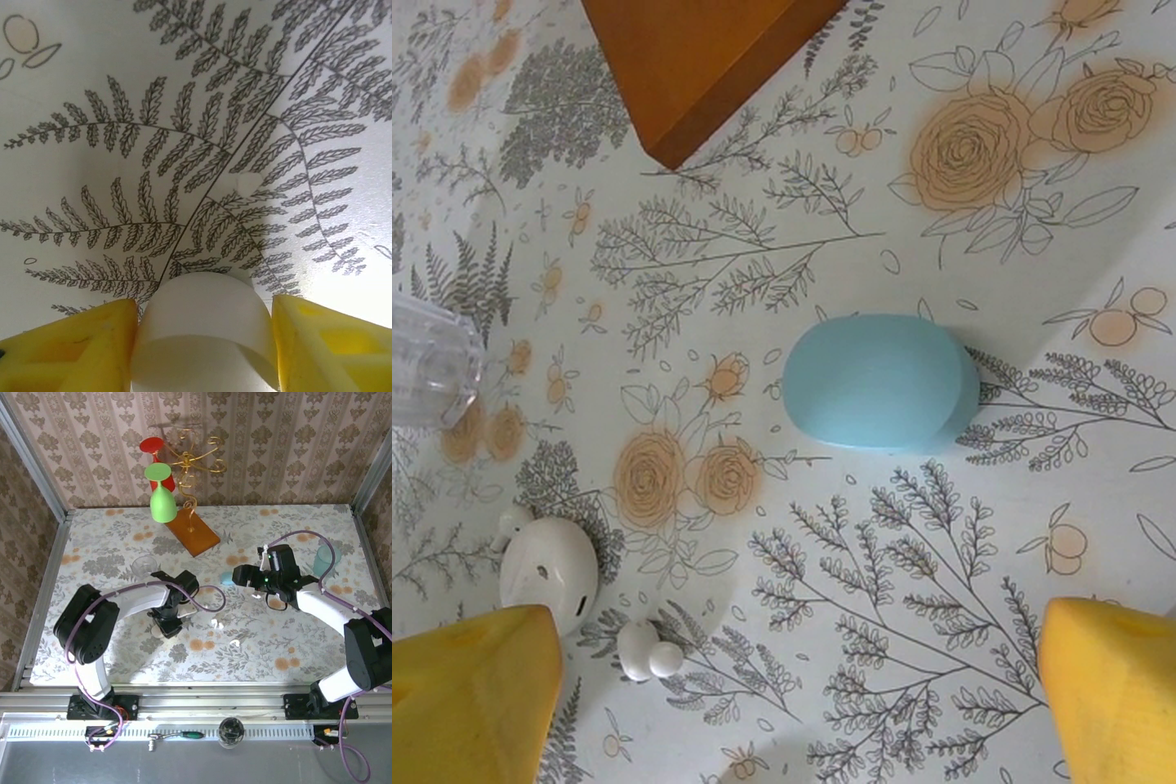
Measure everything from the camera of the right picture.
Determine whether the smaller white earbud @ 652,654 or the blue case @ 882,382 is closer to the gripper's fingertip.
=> the blue case
